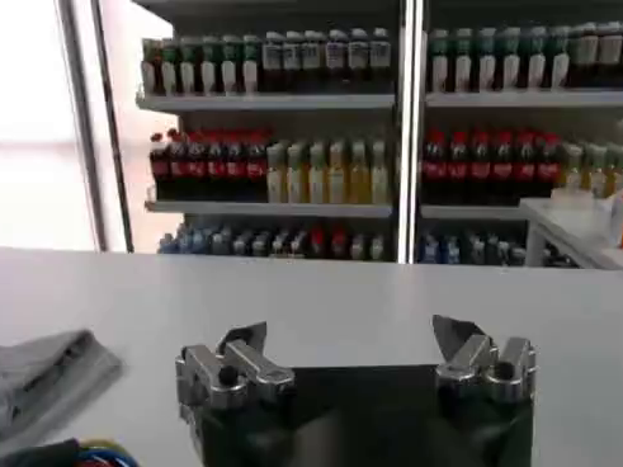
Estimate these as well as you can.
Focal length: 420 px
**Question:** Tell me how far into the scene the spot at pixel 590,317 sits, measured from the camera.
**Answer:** roughly 0.49 m

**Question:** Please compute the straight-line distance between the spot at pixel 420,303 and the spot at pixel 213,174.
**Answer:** roughly 1.11 m

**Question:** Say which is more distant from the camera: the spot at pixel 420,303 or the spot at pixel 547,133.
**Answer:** the spot at pixel 547,133

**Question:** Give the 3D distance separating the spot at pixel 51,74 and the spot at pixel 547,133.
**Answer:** roughly 2.29 m

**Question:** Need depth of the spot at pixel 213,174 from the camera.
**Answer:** roughly 1.50 m

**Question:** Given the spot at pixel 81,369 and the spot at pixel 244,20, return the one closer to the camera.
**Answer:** the spot at pixel 81,369

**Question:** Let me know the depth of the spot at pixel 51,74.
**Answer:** roughly 2.19 m

